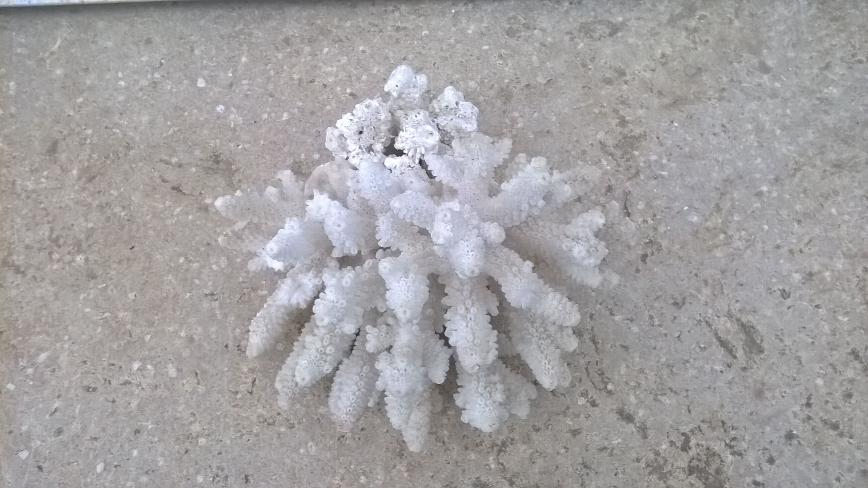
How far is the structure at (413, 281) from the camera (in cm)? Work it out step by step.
Endpoints: (277, 402), (571, 185)
Real size ≈ 13.4 cm
Size in pixels = √((571 - 277)² + (402 - 185)²) = 365 px
Focal length ≈ 760 px
Depth = focal length × real size / size in pixels = 760 × 13.4 / 365 = 27.9 cm
